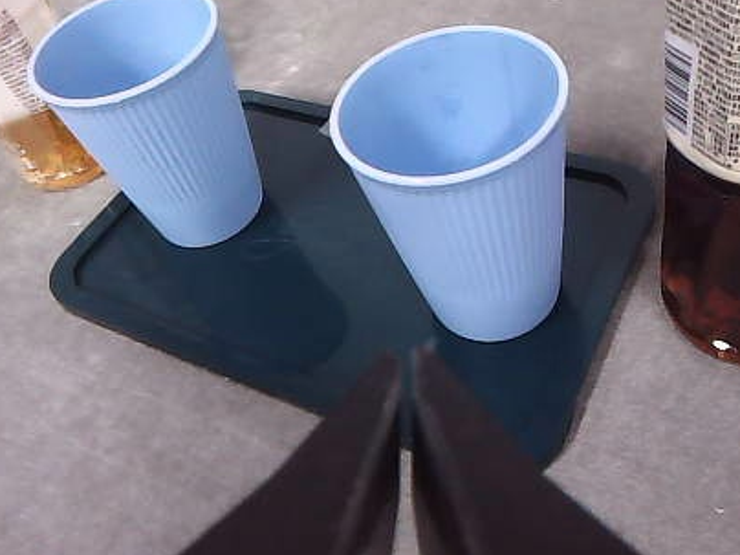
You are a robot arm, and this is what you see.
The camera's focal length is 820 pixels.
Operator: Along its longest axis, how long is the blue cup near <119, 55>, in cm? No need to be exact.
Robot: 12cm
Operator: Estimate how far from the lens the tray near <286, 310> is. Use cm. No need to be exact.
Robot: 37cm
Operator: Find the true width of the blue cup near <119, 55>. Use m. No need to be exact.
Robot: 0.07m
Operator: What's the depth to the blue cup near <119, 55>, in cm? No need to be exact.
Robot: 38cm
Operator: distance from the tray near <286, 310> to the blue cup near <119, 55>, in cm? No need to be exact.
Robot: 14cm
